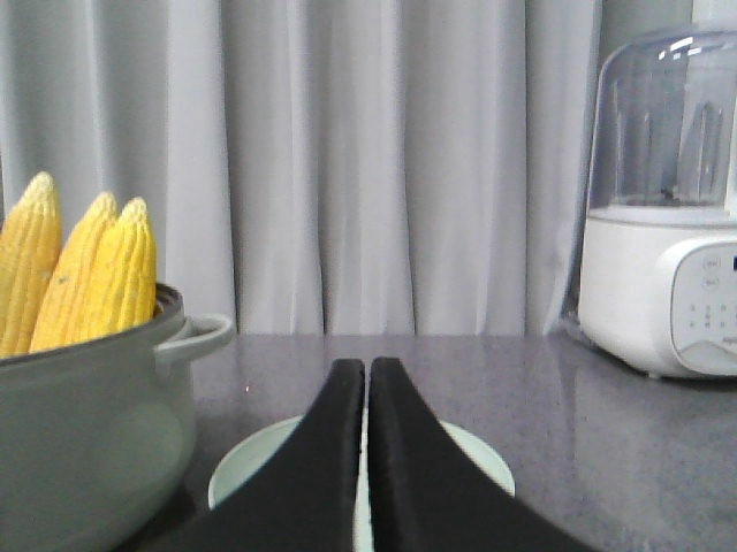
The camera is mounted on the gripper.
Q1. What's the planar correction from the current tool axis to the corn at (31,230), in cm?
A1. 25.0 cm left / 6.4 cm down

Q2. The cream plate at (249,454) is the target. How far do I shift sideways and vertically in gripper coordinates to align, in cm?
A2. 8.4 cm left / 20.9 cm down

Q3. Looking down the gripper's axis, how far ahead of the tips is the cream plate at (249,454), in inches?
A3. 9.1 in

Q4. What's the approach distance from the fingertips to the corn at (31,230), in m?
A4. 0.311 m

